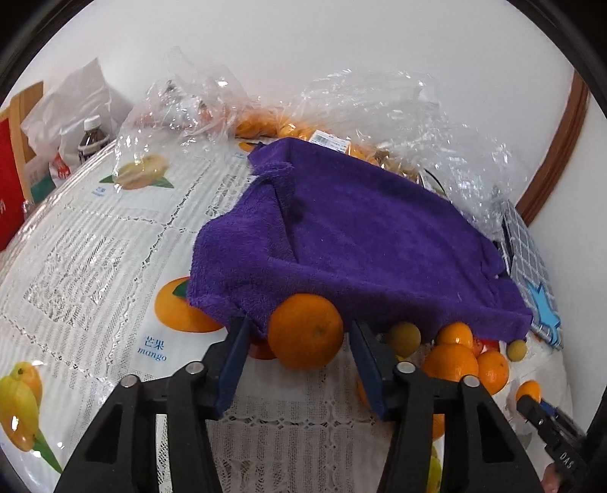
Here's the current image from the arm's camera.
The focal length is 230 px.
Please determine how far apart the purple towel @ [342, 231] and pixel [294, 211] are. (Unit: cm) 4.6 cm
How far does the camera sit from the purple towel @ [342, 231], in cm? 21.0 cm
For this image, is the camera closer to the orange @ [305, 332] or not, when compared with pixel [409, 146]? yes
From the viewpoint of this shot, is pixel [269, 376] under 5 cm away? no
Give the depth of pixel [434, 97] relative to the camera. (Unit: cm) 32.4 cm
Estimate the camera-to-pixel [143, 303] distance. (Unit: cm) 11.4 cm
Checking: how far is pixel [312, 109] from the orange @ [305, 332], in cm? 34.9 cm
